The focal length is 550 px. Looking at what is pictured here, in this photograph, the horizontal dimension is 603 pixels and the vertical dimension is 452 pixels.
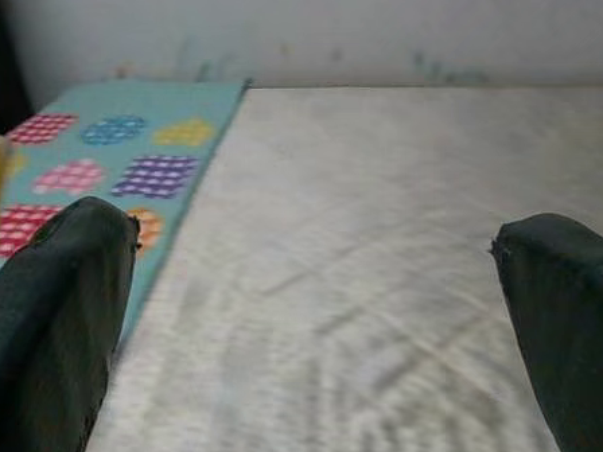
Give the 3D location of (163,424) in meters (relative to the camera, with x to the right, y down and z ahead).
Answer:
(-0.134, 0.191, 0.531)

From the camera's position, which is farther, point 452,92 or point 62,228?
point 452,92

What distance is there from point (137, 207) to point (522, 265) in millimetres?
796

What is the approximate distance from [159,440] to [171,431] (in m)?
0.014

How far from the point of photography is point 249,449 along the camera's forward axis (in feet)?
1.662

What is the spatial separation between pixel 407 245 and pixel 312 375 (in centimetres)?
25.3

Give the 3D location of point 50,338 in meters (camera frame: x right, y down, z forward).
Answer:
(-0.030, 0.013, 0.064)

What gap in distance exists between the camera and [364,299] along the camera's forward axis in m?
0.665

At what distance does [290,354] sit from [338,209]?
0.944 ft

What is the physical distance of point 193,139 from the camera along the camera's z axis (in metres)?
1.020

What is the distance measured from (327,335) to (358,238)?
0.607 ft

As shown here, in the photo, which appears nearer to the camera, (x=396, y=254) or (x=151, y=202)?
(x=396, y=254)

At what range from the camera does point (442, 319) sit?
63.6cm

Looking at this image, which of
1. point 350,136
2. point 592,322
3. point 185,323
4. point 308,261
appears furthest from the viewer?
point 350,136

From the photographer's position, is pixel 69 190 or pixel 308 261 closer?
pixel 308 261

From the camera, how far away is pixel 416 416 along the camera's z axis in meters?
0.533

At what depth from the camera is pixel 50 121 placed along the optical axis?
110.7 centimetres

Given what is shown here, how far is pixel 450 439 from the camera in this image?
0.513 m

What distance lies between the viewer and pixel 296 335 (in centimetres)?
62.1

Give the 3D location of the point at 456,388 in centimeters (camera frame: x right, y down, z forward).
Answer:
(15.2, 16.0, 55.9)

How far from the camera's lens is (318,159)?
953 mm

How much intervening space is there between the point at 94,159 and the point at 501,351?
0.734 m

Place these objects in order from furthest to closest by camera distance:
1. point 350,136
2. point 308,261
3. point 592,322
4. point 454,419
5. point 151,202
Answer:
point 350,136, point 151,202, point 308,261, point 454,419, point 592,322
